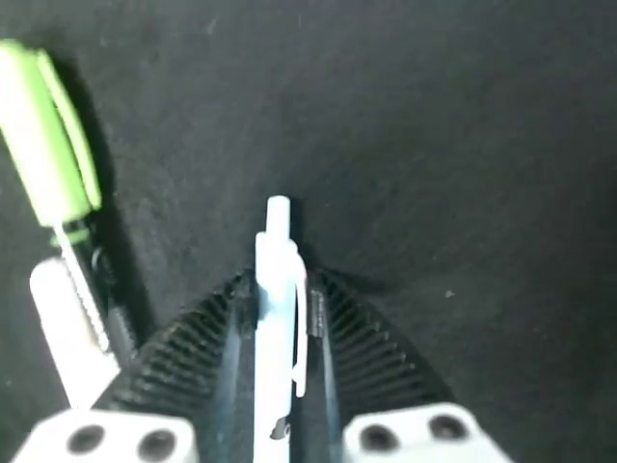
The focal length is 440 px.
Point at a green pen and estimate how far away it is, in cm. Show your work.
Pixel: (43, 134)
Endpoints: (35, 213), (98, 188)
Size in pixels = sqrt((98 - 35)**2 + (213 - 188)**2) = 68 px
Actual size ~ 1.7 cm
Distance from the camera = focal length * actual size / size in pixels = 440 * 1.7 / 68 = 11.0 cm
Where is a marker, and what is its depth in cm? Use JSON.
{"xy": [280, 265], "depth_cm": 12.1}
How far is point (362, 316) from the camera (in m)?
0.108
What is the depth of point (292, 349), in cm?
13.2
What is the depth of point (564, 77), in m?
0.099
